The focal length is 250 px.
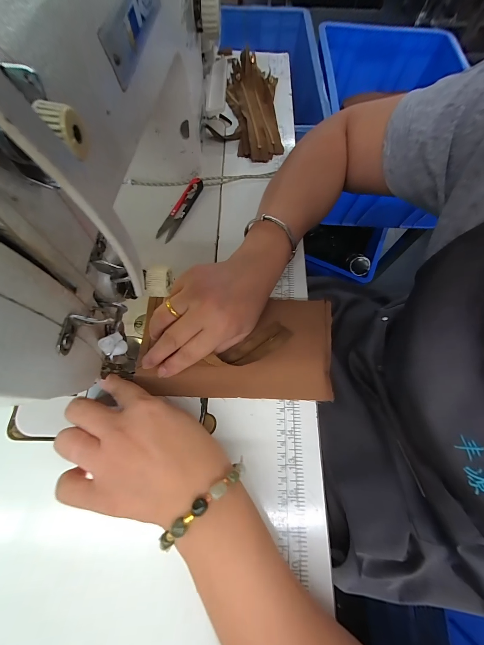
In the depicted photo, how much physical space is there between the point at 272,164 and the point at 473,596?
653mm

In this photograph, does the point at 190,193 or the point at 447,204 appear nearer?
the point at 447,204

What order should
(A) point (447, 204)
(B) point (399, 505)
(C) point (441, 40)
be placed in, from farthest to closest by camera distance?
(C) point (441, 40)
(B) point (399, 505)
(A) point (447, 204)

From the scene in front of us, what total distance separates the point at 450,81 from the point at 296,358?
28.3cm

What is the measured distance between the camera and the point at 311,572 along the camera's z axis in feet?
0.677

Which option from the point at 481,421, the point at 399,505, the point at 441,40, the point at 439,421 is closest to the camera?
the point at 481,421

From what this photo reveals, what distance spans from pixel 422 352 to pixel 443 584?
14.10 inches

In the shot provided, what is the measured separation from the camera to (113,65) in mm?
132

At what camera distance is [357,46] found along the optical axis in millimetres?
662

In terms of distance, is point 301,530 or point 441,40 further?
point 441,40

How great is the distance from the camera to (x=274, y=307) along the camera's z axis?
288 mm

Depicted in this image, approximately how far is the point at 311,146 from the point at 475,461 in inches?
13.45

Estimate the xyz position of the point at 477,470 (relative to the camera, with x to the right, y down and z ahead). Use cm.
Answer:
(17.2, 10.8, 18.3)

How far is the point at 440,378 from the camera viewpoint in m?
0.225

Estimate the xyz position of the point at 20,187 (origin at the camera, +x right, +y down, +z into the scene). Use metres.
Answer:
(-0.077, -0.047, 0.087)

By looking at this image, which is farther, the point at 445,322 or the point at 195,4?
the point at 195,4

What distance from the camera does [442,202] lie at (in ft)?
0.805

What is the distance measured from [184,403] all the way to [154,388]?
0.034 metres

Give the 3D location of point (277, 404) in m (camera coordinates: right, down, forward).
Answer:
(0.036, 0.084, 0.253)

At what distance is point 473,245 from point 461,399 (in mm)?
126

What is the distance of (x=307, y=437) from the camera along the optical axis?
0.803ft

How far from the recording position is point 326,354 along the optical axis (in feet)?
0.912

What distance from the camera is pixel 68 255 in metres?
0.110
